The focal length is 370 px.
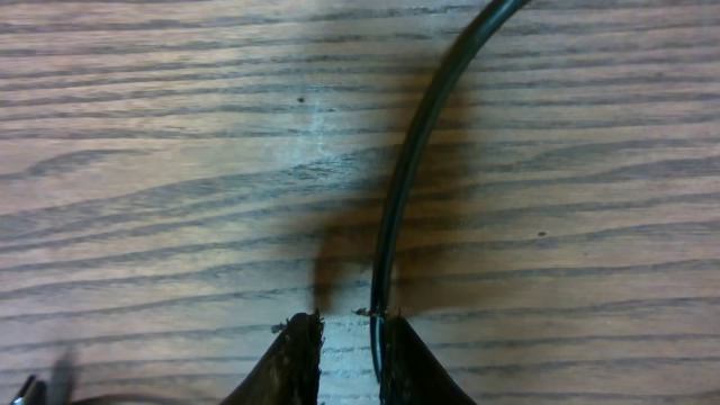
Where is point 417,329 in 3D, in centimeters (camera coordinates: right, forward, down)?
(1.8, 10.4, 3.7)

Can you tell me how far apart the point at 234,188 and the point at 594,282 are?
0.100m

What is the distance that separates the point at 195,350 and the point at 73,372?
4.5cm

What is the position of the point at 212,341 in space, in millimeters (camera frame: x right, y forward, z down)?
(-45, 112, 44)

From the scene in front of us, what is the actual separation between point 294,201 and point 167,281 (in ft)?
0.156

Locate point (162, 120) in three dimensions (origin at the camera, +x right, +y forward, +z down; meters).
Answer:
(-0.051, 0.095, -0.021)

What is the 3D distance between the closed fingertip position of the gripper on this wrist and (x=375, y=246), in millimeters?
23

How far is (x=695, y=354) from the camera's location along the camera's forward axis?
0.327 ft

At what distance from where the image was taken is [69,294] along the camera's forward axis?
0.112 metres

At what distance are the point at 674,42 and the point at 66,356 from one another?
0.191 metres

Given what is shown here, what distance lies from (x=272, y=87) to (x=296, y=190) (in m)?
0.027

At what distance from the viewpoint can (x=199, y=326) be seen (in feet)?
0.365

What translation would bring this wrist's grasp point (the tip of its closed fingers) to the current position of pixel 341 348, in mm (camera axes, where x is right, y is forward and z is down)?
(-4, 14, 9)

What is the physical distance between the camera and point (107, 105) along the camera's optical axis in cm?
9.5

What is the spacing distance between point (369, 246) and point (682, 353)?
0.300 ft

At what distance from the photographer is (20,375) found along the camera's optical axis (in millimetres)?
123

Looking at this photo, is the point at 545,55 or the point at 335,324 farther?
the point at 335,324

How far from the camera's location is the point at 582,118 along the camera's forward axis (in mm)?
86

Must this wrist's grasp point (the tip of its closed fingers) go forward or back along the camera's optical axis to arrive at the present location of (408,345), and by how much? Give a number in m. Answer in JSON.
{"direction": "back", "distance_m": 0.021}

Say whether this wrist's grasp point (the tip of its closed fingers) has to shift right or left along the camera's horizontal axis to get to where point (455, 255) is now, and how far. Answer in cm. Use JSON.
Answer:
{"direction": "right", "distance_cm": 2.6}

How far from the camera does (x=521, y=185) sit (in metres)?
0.091

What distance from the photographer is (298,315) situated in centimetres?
9.3

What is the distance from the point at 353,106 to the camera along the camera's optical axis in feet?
0.294
